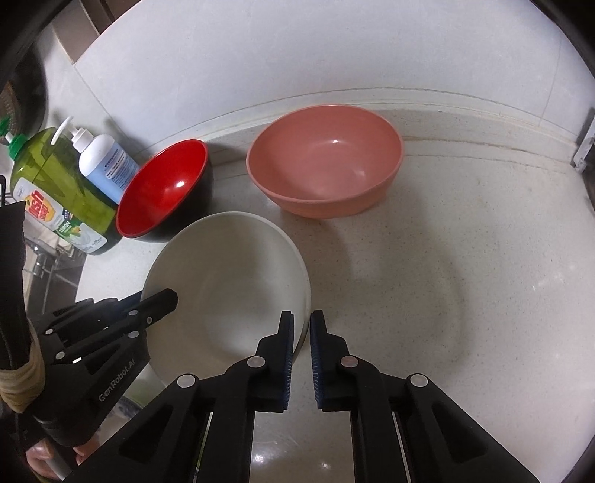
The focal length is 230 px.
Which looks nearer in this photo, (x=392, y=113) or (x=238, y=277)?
(x=238, y=277)

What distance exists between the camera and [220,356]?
5.61 inches

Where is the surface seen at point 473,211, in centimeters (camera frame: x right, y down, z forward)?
(15.9, -3.9, 16.4)

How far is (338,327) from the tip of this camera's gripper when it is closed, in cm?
3.7

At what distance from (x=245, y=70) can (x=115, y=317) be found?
0.23 metres

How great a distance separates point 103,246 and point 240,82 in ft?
0.93

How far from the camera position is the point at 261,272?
6.12 inches

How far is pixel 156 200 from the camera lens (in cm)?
21.8

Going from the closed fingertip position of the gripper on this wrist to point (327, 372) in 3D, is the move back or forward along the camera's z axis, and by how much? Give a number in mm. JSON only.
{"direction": "back", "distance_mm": 59}

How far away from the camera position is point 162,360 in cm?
11.8

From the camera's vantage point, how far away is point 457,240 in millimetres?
158

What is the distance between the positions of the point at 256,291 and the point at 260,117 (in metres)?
0.18

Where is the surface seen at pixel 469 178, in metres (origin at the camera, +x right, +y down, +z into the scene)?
(0.173, -0.078, 0.180)

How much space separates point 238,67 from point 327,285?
0.707 ft

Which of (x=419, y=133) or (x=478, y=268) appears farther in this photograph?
(x=419, y=133)

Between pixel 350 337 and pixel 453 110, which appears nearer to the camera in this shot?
pixel 350 337

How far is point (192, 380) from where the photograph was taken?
0.06 metres

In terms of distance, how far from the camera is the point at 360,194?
0.13 metres

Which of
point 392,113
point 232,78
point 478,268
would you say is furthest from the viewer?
point 392,113

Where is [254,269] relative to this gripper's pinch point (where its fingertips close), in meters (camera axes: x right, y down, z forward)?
(-0.033, -0.026, 0.027)

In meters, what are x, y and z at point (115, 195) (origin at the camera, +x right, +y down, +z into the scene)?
(-0.231, -0.074, 0.210)

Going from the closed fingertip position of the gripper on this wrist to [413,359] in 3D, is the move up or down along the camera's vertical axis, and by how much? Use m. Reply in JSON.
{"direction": "down", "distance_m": 0.035}

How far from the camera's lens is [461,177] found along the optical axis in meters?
0.18

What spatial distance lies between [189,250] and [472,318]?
0.696 ft

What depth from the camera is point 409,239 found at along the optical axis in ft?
0.55

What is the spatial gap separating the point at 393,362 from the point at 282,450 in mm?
102

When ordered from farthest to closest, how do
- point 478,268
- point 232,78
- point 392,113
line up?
point 392,113 > point 232,78 > point 478,268
